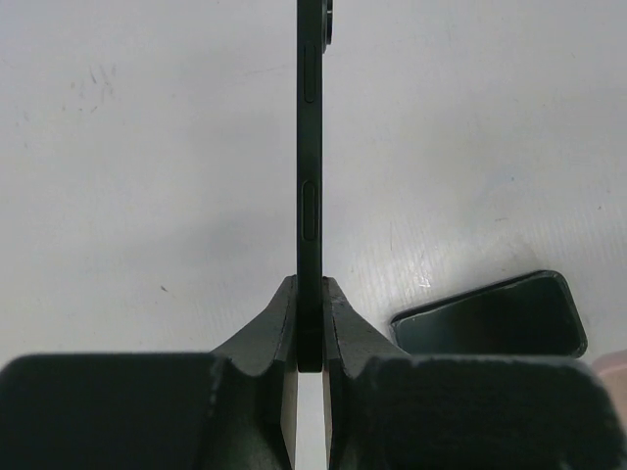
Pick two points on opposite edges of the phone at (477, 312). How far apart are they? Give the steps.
Real size ≈ 13.7 cm
Edge pixels: (408, 311), (577, 314)
Size in the image = √((577 - 408)² + (314 - 311)²) = 169 px
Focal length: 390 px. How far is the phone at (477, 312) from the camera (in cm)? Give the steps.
Distance = focal length × real size / size in the image = 390 × 13.7 / 169 = 31.6 cm
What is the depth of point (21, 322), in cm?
33.8
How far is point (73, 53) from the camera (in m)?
0.353
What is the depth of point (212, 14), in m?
0.349
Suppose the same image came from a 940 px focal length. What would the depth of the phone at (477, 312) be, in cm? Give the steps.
Distance = focal length × real size / size in the image = 940 × 13.7 / 169 = 76.2 cm
